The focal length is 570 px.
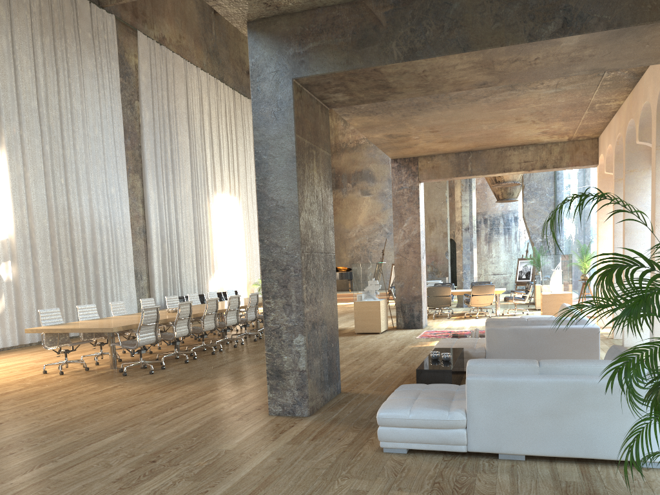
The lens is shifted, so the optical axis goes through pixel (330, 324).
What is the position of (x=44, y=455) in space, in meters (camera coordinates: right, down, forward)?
(-2.41, 1.11, 4.79)

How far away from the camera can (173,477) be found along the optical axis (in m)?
4.12

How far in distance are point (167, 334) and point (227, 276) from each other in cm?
1221

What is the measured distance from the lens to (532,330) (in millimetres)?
7142

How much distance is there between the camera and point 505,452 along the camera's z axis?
13.7 feet

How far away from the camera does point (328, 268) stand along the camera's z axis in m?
6.31

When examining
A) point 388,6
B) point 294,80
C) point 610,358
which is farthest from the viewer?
point 294,80

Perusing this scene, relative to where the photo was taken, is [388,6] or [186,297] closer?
[388,6]

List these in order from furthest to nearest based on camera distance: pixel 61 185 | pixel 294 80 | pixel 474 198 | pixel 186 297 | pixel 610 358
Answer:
pixel 474 198 → pixel 186 297 → pixel 61 185 → pixel 294 80 → pixel 610 358

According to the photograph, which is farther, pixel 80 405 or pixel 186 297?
pixel 186 297

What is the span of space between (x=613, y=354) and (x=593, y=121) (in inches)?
281

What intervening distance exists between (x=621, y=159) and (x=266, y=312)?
7.43 metres

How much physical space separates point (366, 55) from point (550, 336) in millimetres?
4056

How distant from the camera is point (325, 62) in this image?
5.24m

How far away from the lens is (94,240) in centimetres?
1475

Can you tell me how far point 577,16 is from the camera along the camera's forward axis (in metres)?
4.57

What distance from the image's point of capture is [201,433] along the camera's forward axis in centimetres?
525

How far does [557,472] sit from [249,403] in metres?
3.50

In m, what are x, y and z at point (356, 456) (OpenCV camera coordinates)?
(0.20, 1.03, 4.42)

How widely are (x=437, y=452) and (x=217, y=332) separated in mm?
9604

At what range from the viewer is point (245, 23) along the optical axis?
5460 mm

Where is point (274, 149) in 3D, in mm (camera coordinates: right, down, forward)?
(-533, -1690, 5474)

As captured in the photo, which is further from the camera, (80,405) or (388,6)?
(80,405)
